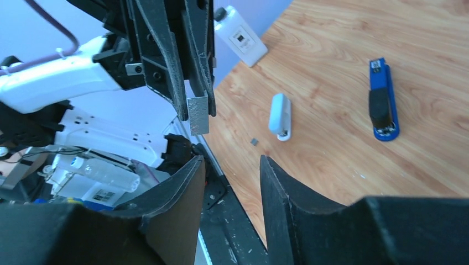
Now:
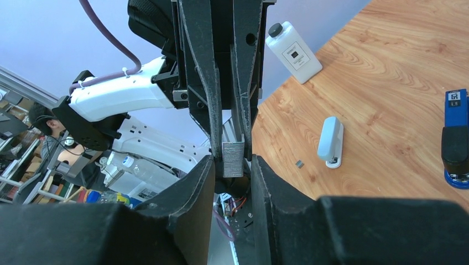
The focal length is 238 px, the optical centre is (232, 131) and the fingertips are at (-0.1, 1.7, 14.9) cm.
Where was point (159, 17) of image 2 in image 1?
out of view
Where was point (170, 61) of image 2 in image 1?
[112, 38]
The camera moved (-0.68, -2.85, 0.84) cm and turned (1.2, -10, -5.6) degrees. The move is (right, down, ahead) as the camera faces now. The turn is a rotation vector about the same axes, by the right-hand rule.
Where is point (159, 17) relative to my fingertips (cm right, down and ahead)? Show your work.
In image 1: out of view, so can't triangulate
Depth by eye ≈ 24.0 cm
Right of the camera = (x − centre x) × depth ÷ focal length = (159 − 232) × 24.0 ÷ 238 = -7.4 cm
Down from the camera = (y − centre y) × depth ÷ focal length = (17 − 131) × 24.0 ÷ 238 = -11.5 cm
Offset = (right, down, depth) − fingertips = (-7.4, -11.5, 24.0) − (-0.1, 1.7, 14.9) = (-7.3, -13.2, 9.1) cm
Between the fingers? no
